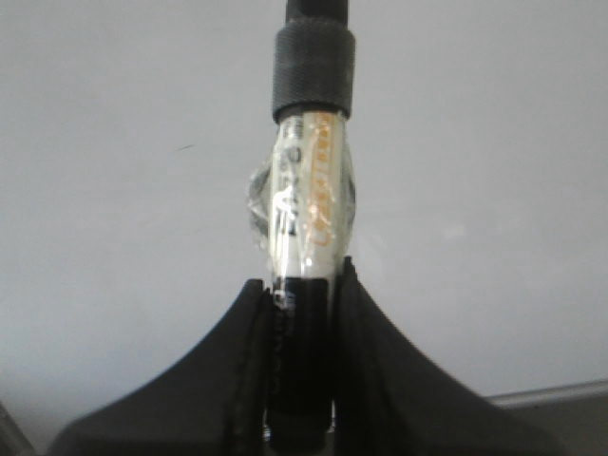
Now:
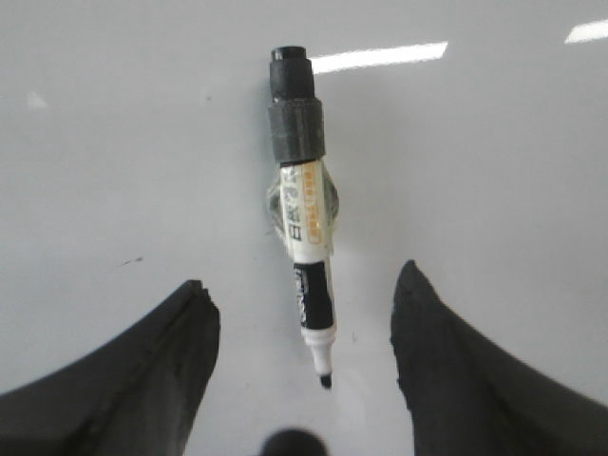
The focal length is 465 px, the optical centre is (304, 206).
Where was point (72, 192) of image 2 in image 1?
[140, 110]
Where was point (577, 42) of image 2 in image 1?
out of view
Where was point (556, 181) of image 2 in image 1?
[493, 79]
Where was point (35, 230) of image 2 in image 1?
[119, 137]
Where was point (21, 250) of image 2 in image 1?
[111, 151]
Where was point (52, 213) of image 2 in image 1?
[129, 125]
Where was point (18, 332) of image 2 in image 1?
[117, 207]
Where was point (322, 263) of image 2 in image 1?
moved
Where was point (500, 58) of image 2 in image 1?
out of view
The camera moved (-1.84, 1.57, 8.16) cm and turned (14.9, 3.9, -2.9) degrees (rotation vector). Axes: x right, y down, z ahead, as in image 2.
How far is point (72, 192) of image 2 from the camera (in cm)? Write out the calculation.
Match in image 1: (140, 110)
Lens distortion: small
Corrected for the turn = (140, 110) rotated by (-14.9, -3.9, 2.9) degrees = (109, 222)
Disparity in x = 109 − 72 = 37 px
Pixels from centre = 109 − 304 = -195 px
Depth = (focal length × move right − pixels from centre × move ahead) ÷ disparity = (465 × (-1.84) − (-195) × 8.16) ÷ 37 = (-855.6 − (-1591.2)) ÷ 37 = 735.6 ÷ 37 = 19.9 cm
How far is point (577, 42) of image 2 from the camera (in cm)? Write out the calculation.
Match in image 1: out of view, so can't triangulate
Estimated depth ≈ 19.3 cm
